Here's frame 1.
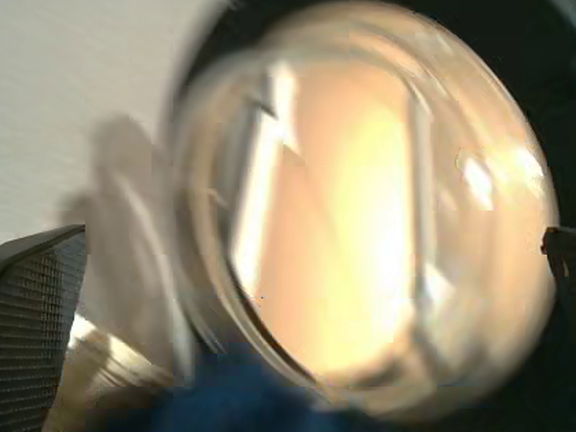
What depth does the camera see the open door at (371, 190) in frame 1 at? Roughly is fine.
about 34 centimeters

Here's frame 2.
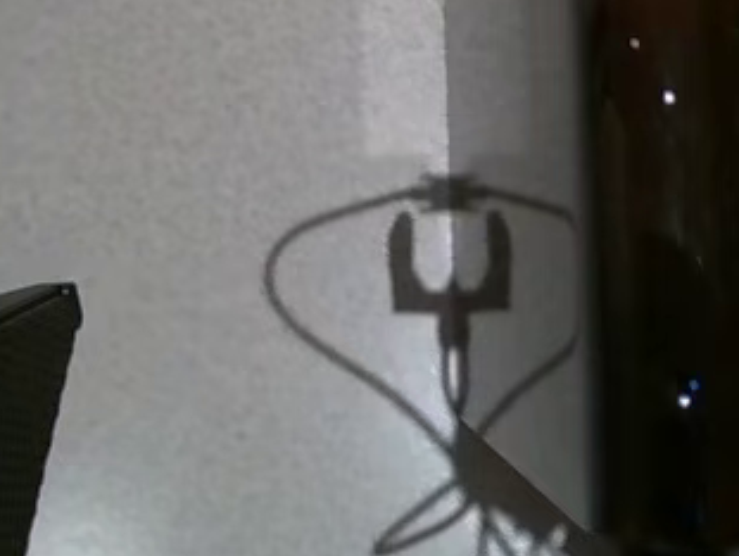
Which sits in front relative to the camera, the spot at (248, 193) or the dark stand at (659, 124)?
the dark stand at (659, 124)

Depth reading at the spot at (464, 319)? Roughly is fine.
about 62 centimeters

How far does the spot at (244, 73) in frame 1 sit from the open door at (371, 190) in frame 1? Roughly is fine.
about 11 centimeters

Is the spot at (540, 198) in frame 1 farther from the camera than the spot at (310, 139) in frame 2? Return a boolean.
false

